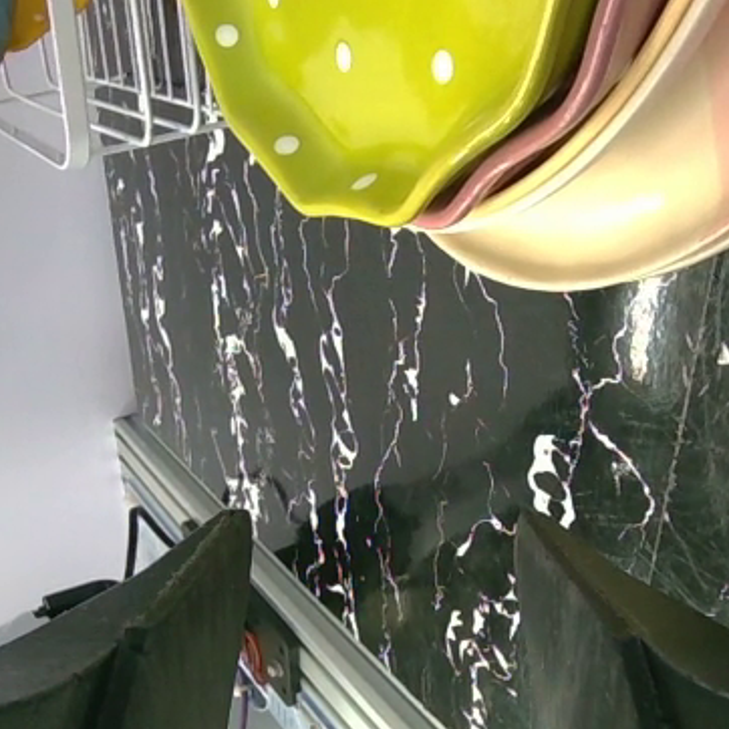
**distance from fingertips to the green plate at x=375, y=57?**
I'd put it at 0.120m.

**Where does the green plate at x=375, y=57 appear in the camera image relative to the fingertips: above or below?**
The green plate at x=375, y=57 appears above the fingertips in the camera image.

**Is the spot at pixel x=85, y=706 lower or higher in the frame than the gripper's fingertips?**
In the frame, the spot at pixel x=85, y=706 appears lower than the gripper's fingertips.

